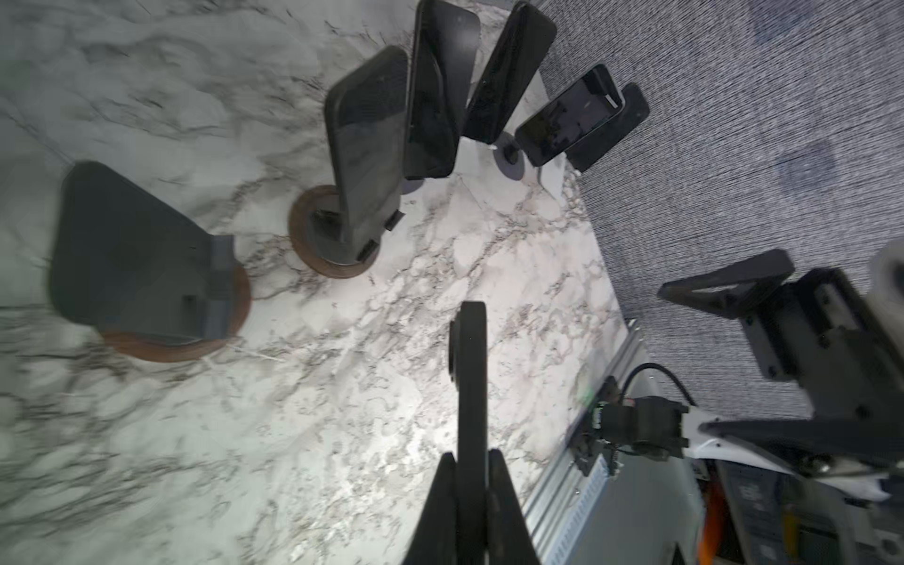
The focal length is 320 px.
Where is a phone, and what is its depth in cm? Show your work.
Position in the image: (585, 107)
Edges: (555, 98), (585, 135)
Size in the image = √((585 - 555)² + (135 - 98)²) = 48 px
True size ≈ 6.6 cm
Depth = focal length × true size / size in the image = 320 × 6.6 / 48 = 44.0 cm
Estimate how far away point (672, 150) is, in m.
0.631
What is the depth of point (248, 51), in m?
0.306
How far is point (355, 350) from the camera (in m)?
0.329
